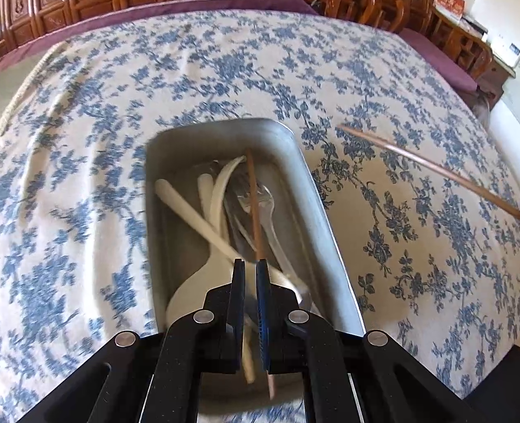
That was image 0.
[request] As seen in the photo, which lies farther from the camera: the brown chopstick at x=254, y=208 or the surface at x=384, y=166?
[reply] The surface at x=384, y=166
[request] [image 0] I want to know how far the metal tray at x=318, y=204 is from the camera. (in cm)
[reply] 17.6 cm
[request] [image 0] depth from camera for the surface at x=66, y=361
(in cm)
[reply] 13.7 cm
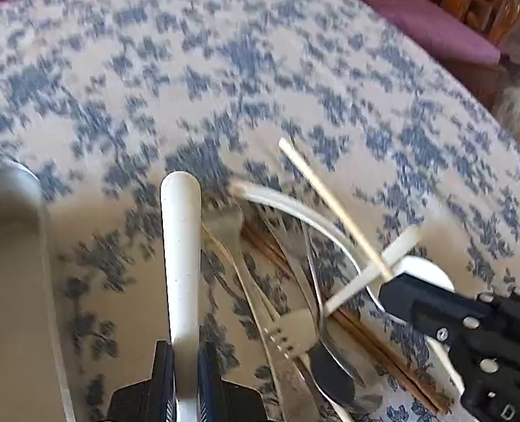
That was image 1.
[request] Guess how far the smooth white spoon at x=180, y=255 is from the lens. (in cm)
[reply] 11.3 cm
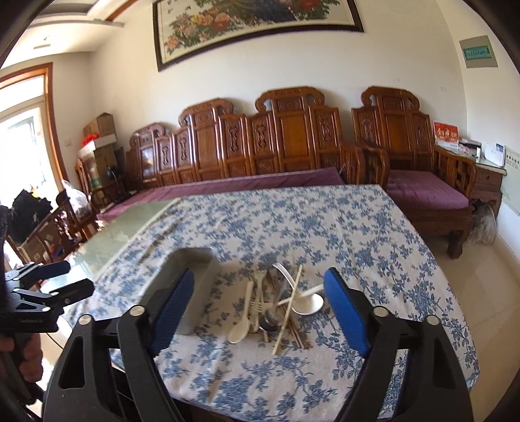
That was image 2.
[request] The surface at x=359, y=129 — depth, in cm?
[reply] 121.4 cm
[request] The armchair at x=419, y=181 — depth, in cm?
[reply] 92.2 cm
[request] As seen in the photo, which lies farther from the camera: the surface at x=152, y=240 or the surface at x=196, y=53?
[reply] The surface at x=196, y=53
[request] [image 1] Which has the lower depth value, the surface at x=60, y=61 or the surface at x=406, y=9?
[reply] The surface at x=60, y=61
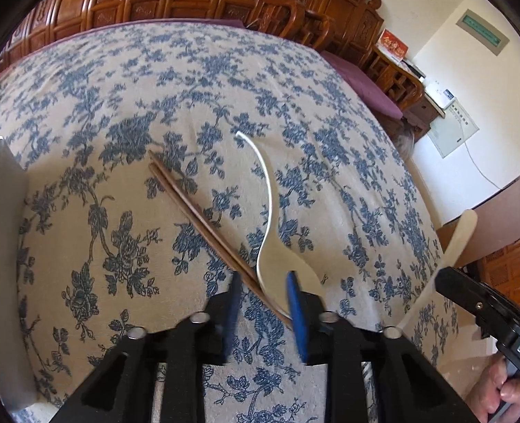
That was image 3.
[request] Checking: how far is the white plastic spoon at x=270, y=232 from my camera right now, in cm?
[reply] 15.5 cm
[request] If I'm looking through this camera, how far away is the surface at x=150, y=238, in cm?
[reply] 12.9 cm
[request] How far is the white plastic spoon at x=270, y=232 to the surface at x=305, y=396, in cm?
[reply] 13.1 cm
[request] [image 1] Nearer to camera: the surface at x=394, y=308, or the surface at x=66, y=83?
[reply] The surface at x=394, y=308
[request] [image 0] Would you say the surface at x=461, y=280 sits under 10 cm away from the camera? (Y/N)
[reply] N
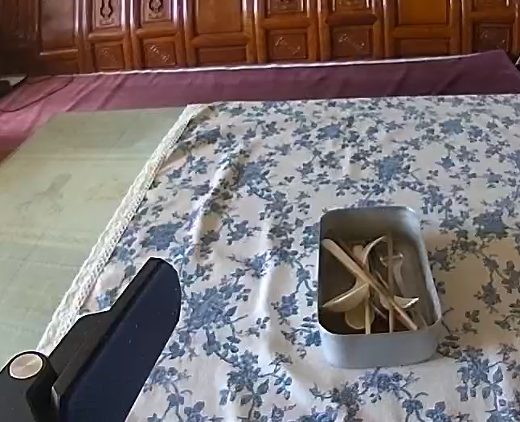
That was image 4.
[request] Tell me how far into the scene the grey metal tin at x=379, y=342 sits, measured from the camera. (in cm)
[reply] 45.1 cm
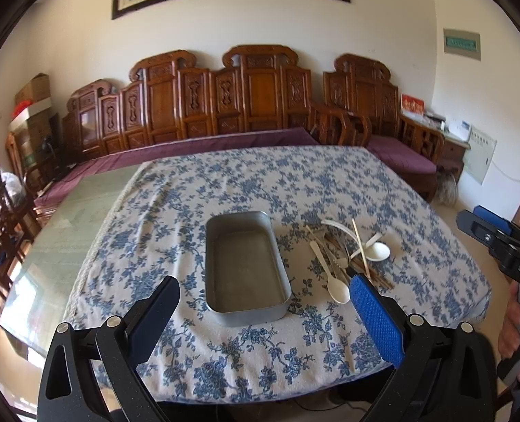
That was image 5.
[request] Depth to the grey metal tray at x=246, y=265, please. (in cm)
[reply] 37.6 cm
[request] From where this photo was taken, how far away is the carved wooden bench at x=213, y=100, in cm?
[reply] 126.8 cm
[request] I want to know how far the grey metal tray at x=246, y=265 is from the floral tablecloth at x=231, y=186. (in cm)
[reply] 28.6 cm
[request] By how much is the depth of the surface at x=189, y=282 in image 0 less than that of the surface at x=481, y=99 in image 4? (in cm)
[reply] 77.2 cm
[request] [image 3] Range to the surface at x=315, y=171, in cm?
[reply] 21.2 cm
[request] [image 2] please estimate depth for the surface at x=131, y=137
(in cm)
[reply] 168.5 cm
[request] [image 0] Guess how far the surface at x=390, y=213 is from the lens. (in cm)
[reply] 24.3 cm
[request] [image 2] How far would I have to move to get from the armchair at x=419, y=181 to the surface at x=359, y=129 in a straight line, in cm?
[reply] 57.2 cm
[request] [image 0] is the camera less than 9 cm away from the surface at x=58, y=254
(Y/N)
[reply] N
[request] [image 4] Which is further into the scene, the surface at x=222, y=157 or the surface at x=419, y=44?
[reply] The surface at x=419, y=44
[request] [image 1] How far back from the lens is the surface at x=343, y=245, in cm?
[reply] 25.9 cm
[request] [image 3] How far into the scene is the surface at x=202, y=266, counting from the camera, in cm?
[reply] 13.3 cm
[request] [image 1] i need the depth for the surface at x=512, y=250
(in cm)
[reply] 31.6 cm
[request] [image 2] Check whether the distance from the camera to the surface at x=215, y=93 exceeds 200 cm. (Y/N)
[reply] N
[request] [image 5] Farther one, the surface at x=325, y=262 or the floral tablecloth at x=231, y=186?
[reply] The floral tablecloth at x=231, y=186
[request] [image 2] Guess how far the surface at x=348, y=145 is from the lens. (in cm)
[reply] 103.3 cm
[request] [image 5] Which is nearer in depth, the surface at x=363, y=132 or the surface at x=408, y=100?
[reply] The surface at x=363, y=132
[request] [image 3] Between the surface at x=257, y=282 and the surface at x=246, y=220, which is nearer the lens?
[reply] The surface at x=257, y=282
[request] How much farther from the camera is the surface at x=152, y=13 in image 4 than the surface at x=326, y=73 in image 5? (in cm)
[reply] 45.4 cm
